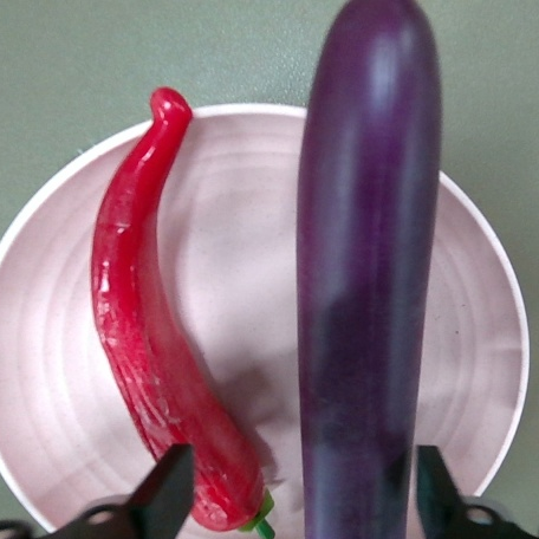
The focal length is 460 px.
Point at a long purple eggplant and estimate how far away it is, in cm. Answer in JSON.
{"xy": [371, 144], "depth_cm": 11.1}
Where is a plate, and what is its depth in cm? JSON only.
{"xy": [66, 449], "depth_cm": 17.4}
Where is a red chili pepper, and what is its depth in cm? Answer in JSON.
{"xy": [171, 404], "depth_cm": 15.9}
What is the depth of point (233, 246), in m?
0.172
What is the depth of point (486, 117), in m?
0.174
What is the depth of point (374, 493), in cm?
14.6
